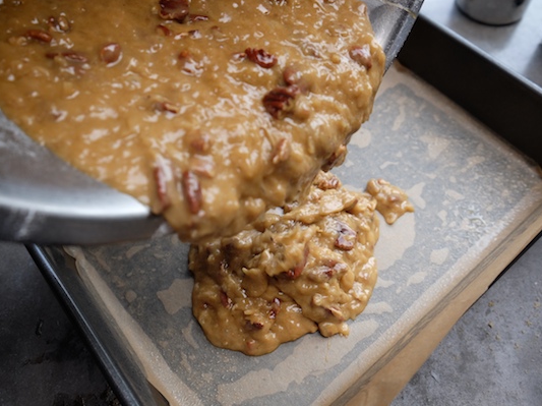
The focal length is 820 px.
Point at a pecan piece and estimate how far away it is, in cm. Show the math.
Pixel: (163, 185)
Opposite edges: (161, 165), (164, 210)
Size in the image = √((164 - 161)² + (210 - 165)²) = 45 px
True size ≈ 2.0 cm
Distance from the camera = focal length · true size / size in the image = 820 · 2.0 / 45 = 36.4 cm
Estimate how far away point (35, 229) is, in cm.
34.5
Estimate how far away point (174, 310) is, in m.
0.53
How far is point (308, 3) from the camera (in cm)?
42.9
